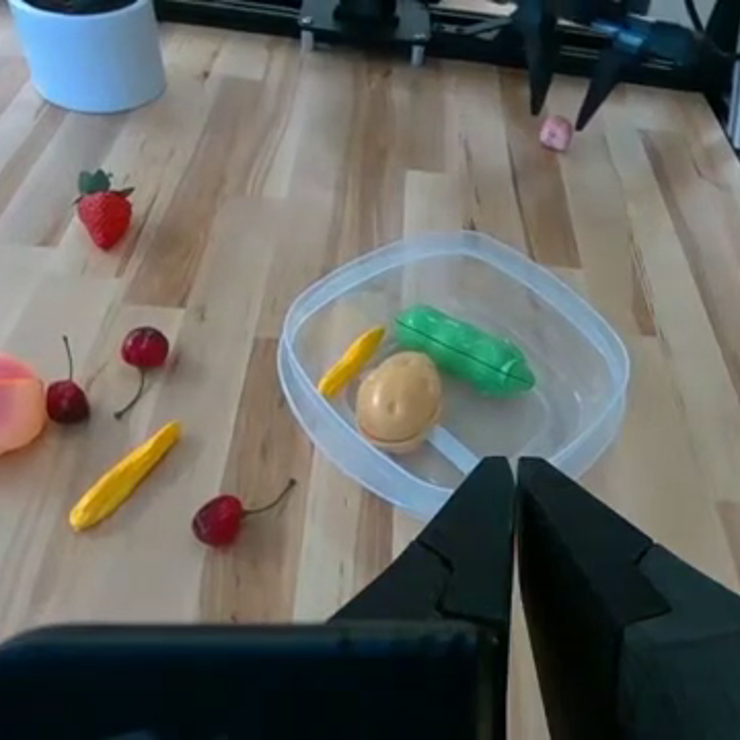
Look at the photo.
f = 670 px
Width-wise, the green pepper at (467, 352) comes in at 1.2 inches.
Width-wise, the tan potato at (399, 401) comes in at 1.8 inches.
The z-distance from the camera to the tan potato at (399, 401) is 13.7 inches.
